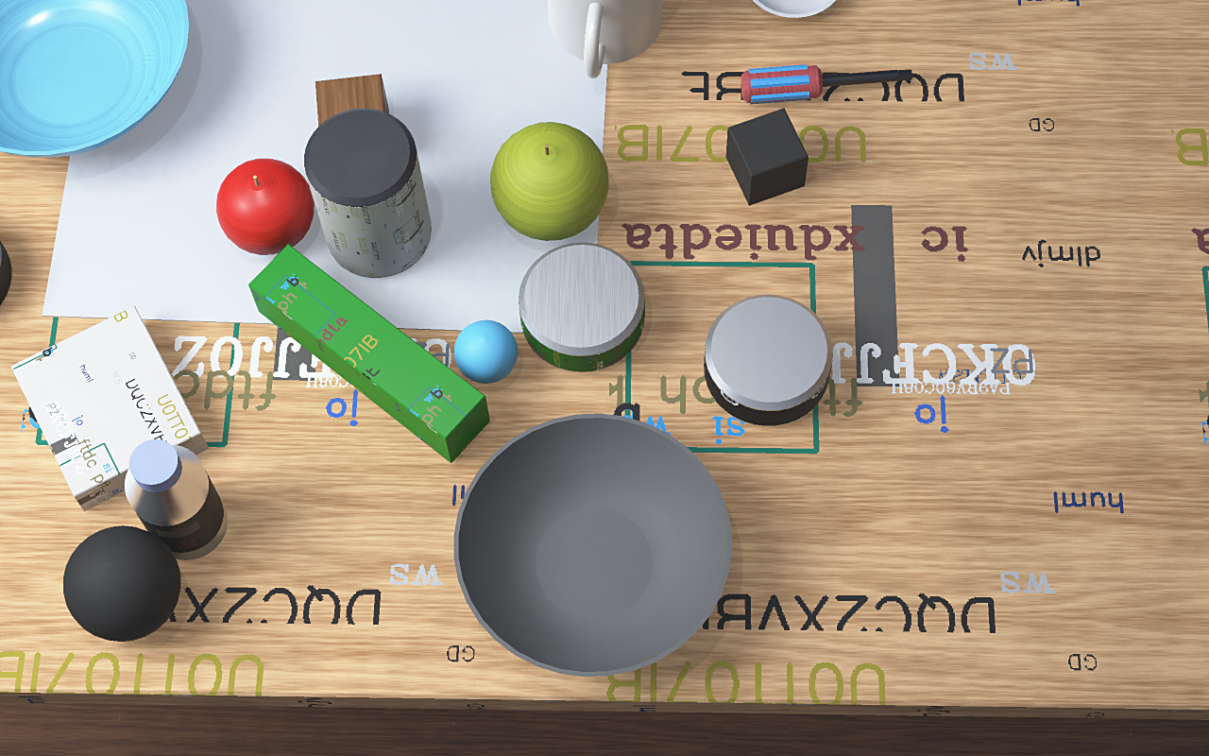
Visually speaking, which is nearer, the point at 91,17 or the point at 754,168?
the point at 754,168

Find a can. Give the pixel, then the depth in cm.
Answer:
[368,192], 134.8 cm

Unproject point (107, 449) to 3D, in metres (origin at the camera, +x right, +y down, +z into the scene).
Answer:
(-0.326, 0.047, 1.368)

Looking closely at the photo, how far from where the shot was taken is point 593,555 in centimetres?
135.7

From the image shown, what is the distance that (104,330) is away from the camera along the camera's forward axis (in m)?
1.40

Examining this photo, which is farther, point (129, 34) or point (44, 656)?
point (129, 34)

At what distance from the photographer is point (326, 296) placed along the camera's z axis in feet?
4.57

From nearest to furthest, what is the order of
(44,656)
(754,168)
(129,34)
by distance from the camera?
1. (44,656)
2. (754,168)
3. (129,34)

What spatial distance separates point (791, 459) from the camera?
1386 mm

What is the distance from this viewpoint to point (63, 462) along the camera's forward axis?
4.476 ft

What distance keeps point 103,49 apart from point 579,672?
1.964ft

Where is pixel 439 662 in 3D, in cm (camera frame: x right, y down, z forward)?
(-10.5, 18.2, 133.3)

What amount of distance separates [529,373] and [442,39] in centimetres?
27.7

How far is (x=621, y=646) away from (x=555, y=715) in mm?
651

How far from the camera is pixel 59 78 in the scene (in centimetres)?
151.3

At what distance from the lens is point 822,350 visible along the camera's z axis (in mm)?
1379

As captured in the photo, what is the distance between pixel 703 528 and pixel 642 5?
381 mm

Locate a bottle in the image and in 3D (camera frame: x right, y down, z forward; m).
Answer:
[176, 499], at (-0.265, 0.075, 1.290)

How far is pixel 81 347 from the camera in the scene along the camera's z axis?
1398 mm
